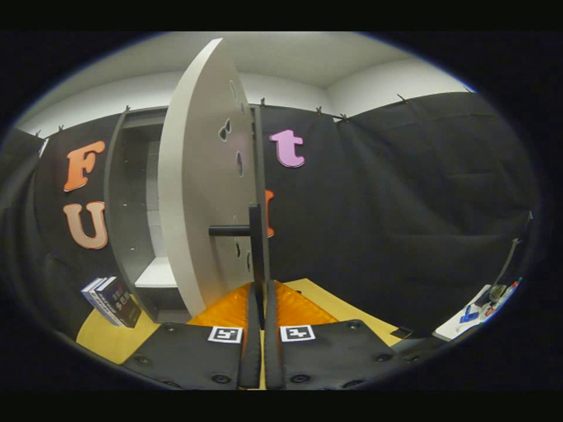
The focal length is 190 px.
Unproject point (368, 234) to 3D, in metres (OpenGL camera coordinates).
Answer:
(0.557, -0.166, -1.126)

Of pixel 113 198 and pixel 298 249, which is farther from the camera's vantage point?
pixel 298 249

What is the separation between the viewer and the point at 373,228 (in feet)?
3.592

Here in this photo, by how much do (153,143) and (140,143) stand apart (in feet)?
0.342

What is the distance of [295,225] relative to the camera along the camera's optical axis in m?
1.085

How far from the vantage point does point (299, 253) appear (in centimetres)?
110.4

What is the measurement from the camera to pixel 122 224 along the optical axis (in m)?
0.408

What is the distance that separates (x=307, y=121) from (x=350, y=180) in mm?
522

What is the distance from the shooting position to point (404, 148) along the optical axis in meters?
0.872

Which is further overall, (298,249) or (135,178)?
(298,249)

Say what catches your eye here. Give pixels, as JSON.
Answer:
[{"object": "flat grey cabinet door", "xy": [199, 193]}, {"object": "dark bar handle", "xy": [255, 245]}, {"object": "yellow desk", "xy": [108, 340]}]

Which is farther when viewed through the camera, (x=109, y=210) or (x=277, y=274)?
(x=277, y=274)

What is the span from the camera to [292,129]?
42.46 inches

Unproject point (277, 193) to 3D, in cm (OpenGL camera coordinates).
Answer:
(-2.0, 10.8, -104.4)

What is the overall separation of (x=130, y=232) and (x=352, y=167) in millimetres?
1261

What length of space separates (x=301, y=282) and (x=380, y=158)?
984mm

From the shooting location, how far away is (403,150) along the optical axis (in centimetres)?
88.1

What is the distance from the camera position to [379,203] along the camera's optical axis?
3.466 ft
